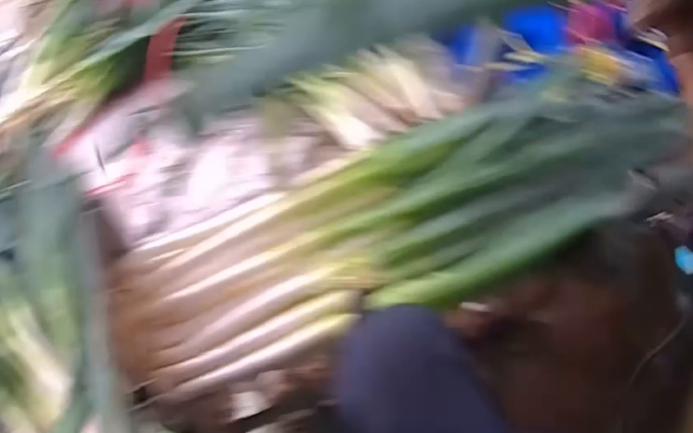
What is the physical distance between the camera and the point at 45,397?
71.7 cm

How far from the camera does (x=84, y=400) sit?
65.5cm

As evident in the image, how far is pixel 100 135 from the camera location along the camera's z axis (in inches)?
45.12

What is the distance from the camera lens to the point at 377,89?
1098mm

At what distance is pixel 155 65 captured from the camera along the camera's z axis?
1.205 metres

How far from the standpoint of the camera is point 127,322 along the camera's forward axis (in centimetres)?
58.5

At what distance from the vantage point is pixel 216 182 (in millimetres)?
1112

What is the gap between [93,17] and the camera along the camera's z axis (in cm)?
127.3

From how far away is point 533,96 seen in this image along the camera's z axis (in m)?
0.782
